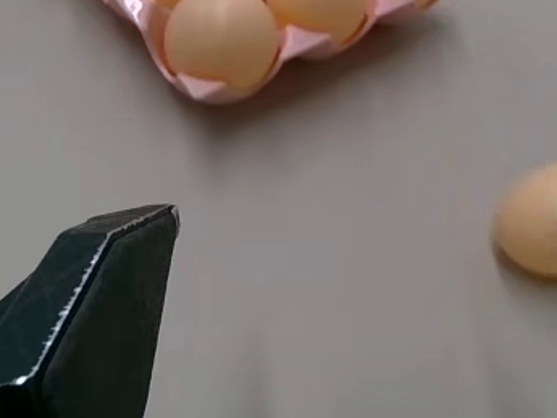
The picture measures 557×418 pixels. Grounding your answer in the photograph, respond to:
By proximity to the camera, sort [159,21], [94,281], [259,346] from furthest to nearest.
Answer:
[159,21] → [259,346] → [94,281]

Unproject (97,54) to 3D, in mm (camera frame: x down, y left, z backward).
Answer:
(-62, 72, -260)

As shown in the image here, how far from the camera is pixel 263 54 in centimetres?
22.1

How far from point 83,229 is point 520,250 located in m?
0.161

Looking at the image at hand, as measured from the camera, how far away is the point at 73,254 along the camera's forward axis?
0.073 meters

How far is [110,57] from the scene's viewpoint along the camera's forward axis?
25.9 cm

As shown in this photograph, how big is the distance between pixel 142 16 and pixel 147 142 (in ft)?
0.146

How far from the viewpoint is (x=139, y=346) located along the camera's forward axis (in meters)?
0.084

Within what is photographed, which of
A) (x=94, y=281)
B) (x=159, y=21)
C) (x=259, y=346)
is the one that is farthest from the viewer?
(x=159, y=21)

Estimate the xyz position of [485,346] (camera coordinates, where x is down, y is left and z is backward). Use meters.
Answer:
(0.042, -0.063, -0.192)

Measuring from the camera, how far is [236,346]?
18.9 cm

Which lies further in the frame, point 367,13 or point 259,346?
point 367,13

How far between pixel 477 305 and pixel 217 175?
0.322ft

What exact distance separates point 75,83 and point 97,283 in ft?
0.648

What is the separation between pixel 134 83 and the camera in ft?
0.826

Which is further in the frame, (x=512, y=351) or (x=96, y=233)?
(x=512, y=351)

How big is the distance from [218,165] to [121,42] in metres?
0.077

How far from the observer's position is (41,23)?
10.57 inches

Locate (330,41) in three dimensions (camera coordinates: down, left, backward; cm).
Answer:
(-6.3, -2.0, -23.7)

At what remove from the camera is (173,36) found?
8.62 inches

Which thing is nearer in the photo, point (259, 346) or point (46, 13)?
point (259, 346)

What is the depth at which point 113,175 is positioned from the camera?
0.223 meters

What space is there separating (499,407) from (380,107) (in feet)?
0.401
